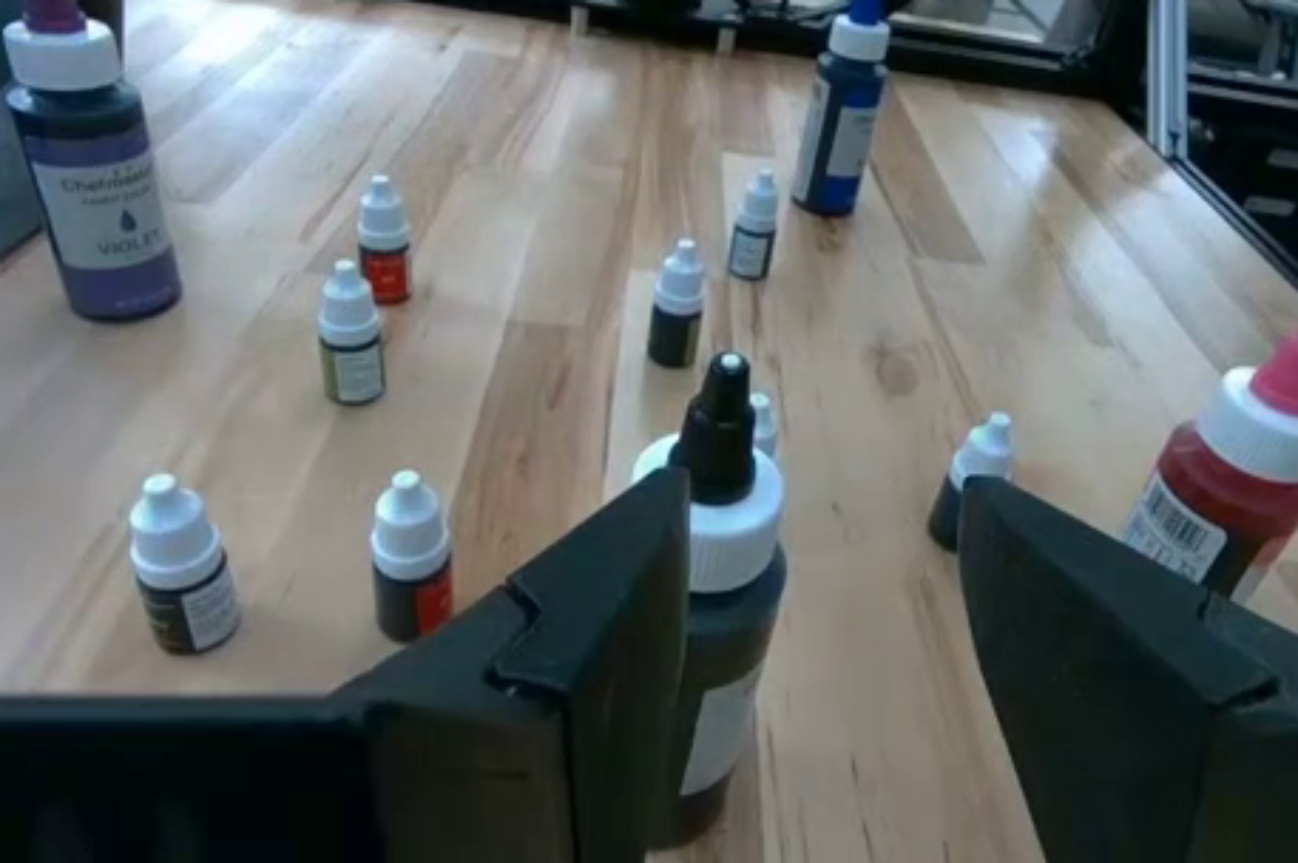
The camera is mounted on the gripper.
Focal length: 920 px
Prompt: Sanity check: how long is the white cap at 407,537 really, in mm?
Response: 25 millimeters

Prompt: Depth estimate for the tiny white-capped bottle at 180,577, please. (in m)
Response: 0.204 meters

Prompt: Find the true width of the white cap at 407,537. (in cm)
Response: 1.6 centimeters

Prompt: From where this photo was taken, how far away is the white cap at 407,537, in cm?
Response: 21.3 centimeters

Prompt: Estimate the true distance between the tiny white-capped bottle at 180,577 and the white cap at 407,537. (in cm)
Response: 4.9 centimeters

